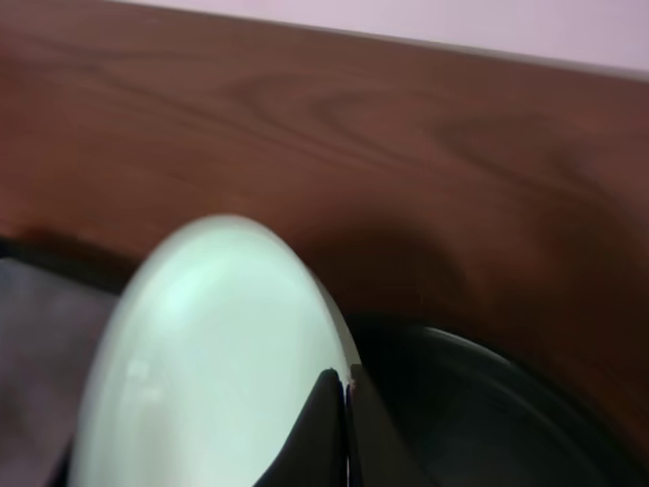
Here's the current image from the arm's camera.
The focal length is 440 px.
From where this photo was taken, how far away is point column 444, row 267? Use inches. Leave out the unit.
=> 12.4
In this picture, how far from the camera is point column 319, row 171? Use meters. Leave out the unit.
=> 0.370
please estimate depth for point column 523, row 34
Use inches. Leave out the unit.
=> 14.4
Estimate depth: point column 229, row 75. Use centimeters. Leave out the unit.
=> 44.2
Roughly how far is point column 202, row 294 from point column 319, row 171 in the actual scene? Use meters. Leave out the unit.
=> 0.240
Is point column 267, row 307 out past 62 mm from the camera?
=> Yes
